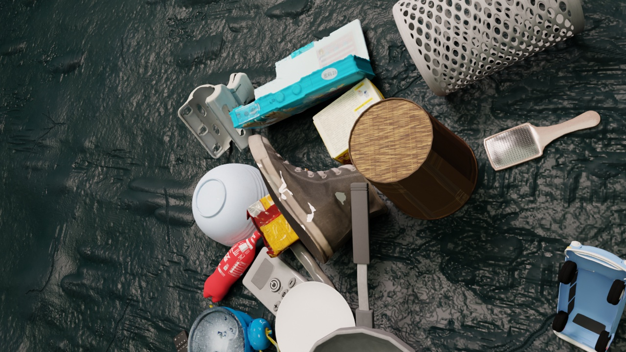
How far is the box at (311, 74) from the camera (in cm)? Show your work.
Endpoints: (229, 115), (367, 49)
Physical size ~ 25.2 cm
Size in the image = sqrt((367 - 229)**2 + (115 - 49)**2) = 153 px
Focal length ~ 450 px
Depth = focal length * physical size / size in the image = 450 * 25.2 / 153 = 74.1 cm
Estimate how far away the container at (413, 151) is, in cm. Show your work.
Endpoints: (362, 112), (467, 201)
Physical size ~ 17.5 cm
Size in the image = sqrt((467 - 362)**2 + (201 - 112)**2) = 138 px
Depth = focal length * physical size / size in the image = 450 * 17.5 / 138 = 57.1 cm
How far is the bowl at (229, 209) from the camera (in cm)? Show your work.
Endpoints: (230, 163), (230, 246)
Physical size ~ 14.3 cm
Size in the image = 246 - 163 = 83 px
Depth = focal length * physical size / size in the image = 450 * 14.3 / 83 = 77.5 cm
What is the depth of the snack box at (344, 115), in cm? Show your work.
Endpoints: (322, 141), (383, 96)
Physical size ~ 11.5 cm
Size in the image = sqrt((383 - 322)**2 + (141 - 96)**2) = 76 px
Depth = focal length * physical size / size in the image = 450 * 11.5 / 76 = 68.1 cm
